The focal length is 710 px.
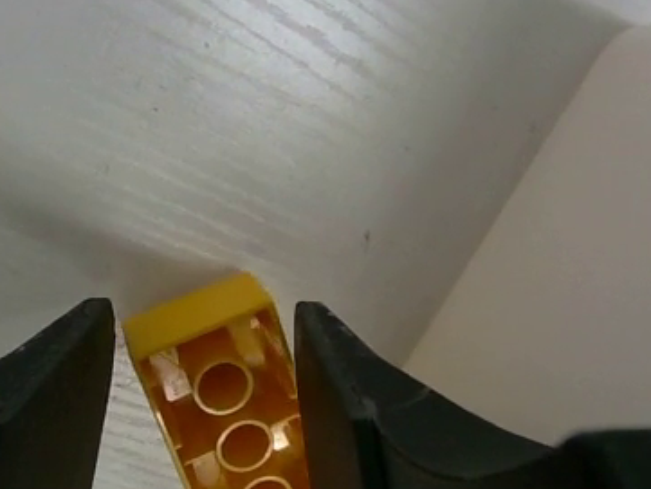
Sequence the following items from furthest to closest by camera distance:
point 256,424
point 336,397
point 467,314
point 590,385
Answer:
point 467,314, point 256,424, point 590,385, point 336,397

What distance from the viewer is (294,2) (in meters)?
0.15

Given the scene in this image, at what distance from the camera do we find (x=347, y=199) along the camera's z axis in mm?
171

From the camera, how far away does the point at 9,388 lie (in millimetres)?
89

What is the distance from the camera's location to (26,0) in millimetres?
133

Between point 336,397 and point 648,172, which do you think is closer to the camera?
point 336,397

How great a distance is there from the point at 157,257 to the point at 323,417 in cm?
6.5

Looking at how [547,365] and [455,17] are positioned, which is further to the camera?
[455,17]

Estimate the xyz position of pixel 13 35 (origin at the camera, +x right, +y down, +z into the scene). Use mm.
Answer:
(-62, -42, 134)

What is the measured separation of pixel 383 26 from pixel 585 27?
5.5 cm

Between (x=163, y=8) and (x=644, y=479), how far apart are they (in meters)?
0.13

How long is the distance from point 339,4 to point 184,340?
81 mm

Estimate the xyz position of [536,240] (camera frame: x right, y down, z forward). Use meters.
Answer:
(0.047, -0.001, 0.166)

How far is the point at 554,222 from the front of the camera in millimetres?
163

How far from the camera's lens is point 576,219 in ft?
0.52

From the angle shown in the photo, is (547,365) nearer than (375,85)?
Yes

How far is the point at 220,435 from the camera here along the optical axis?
0.480ft

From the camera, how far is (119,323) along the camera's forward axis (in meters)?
0.16

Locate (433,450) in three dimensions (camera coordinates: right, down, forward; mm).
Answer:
(11, 21, 72)

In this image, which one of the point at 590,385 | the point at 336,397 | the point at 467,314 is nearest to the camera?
the point at 336,397

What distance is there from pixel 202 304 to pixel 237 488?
41 millimetres

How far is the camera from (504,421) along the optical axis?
5.53 inches

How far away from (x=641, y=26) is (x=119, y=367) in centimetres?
14.9
